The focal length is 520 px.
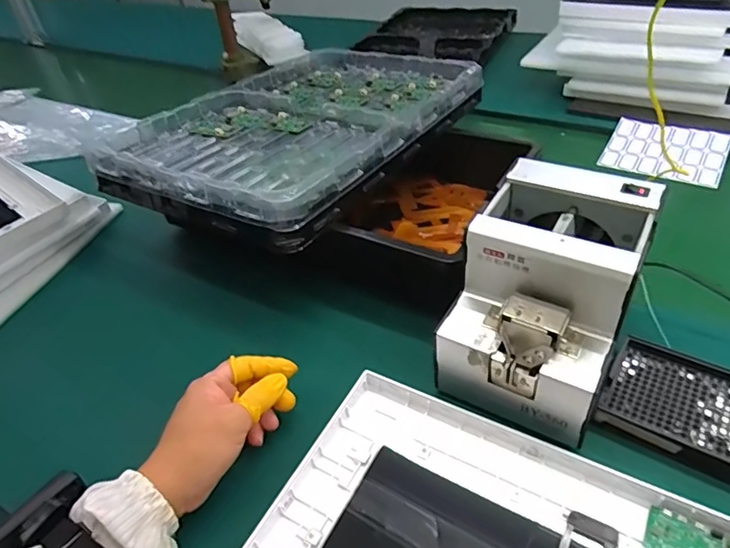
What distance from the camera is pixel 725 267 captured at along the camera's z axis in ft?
3.010

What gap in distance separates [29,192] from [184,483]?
89.3 centimetres

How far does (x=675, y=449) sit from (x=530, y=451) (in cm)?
11.0

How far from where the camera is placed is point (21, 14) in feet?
6.807

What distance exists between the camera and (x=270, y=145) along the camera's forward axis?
0.662m

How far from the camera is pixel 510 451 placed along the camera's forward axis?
0.408 meters

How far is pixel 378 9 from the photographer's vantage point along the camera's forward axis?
142.1 centimetres

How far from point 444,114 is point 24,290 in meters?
0.634

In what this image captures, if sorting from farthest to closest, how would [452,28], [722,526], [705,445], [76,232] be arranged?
[452,28]
[76,232]
[705,445]
[722,526]

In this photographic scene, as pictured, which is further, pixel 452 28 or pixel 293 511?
pixel 452 28

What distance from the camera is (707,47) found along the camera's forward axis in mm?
769

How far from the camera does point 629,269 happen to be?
354 millimetres

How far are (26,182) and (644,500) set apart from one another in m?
1.136

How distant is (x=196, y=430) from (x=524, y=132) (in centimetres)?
73.4

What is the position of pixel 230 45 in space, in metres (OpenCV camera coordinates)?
(-0.326, -0.553, 1.247)

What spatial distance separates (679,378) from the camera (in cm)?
44.3

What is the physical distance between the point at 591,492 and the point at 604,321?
0.127m

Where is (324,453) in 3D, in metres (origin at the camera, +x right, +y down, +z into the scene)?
(-0.034, 0.147, 0.424)

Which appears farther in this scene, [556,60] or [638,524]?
[556,60]

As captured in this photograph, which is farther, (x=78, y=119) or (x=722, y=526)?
(x=78, y=119)

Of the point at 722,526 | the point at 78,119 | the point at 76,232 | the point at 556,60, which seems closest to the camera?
the point at 722,526

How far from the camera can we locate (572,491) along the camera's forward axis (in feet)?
1.246

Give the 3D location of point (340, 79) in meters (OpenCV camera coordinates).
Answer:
(-0.042, -0.325, 0.864)
